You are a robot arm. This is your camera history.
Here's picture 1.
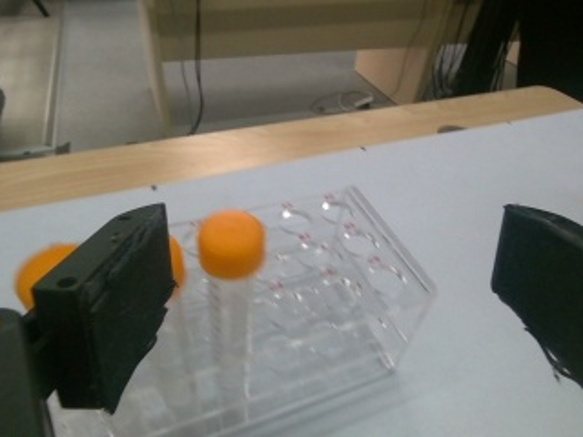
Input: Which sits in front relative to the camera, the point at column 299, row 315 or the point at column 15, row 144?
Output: The point at column 299, row 315 is closer to the camera.
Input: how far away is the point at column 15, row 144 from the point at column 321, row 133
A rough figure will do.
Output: About 1.6 m.
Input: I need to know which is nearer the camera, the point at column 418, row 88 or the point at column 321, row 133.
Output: The point at column 321, row 133 is closest.
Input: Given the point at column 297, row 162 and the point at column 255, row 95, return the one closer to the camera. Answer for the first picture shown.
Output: I'd say the point at column 297, row 162.
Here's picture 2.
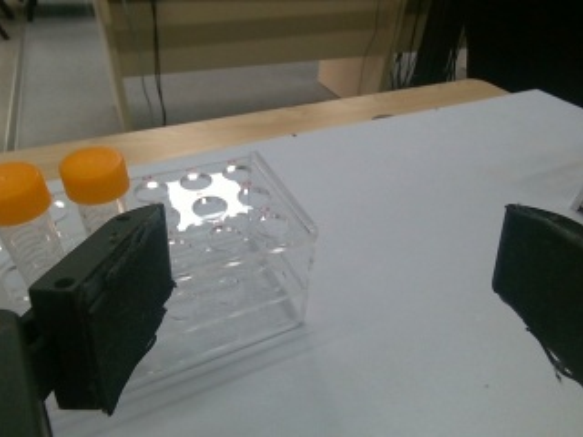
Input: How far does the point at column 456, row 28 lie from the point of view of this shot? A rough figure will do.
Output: Its depth is about 1.4 m.
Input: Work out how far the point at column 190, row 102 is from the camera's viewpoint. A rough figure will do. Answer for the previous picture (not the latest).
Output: Estimated at 1.7 m.
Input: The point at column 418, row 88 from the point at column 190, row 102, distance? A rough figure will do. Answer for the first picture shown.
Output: Looks like 1.0 m.
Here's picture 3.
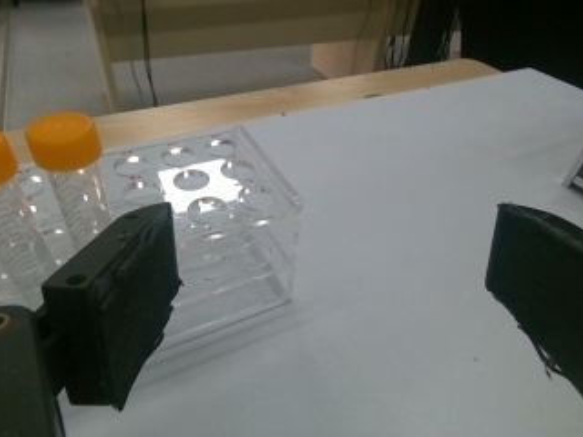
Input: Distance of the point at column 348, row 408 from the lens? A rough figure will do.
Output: Around 0.2 m.
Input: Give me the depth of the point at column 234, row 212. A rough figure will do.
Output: The depth is 0.2 m.
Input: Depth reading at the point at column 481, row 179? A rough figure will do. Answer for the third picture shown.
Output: The camera is 0.3 m from the point at column 481, row 179.
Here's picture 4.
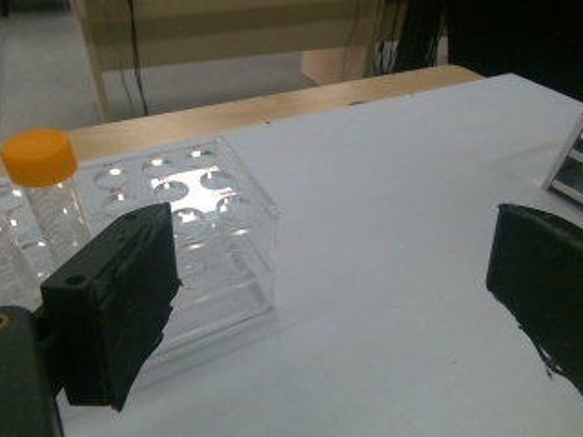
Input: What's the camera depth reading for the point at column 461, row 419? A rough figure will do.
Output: Its depth is about 0.2 m.
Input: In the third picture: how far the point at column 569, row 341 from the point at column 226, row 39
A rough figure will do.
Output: Around 1.6 m, point to point.
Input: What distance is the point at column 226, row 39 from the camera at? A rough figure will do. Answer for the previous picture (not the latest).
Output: The point at column 226, row 39 sits about 1.5 m away.
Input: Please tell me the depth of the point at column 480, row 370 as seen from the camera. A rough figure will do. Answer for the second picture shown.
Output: Somewhere near 0.2 m.
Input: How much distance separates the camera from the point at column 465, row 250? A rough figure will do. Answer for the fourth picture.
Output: I'd estimate 0.3 m.
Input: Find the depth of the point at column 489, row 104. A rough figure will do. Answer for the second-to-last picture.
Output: The point at column 489, row 104 sits about 0.5 m away.
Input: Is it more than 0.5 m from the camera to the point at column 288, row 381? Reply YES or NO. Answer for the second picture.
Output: NO.
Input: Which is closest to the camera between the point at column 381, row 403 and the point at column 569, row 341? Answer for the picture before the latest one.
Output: That's the point at column 569, row 341.
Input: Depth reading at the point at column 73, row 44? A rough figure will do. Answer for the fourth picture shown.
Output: I'd say 2.5 m.
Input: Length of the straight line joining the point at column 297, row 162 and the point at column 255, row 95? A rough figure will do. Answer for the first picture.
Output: They're about 1.7 m apart.
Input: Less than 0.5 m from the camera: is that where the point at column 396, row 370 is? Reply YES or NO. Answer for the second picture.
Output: YES.
